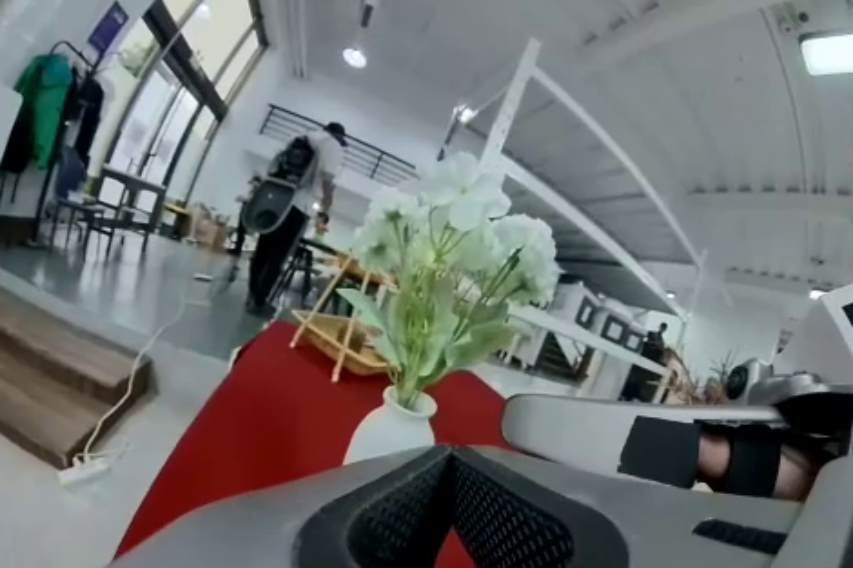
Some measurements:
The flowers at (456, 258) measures 12.4 centimetres across.
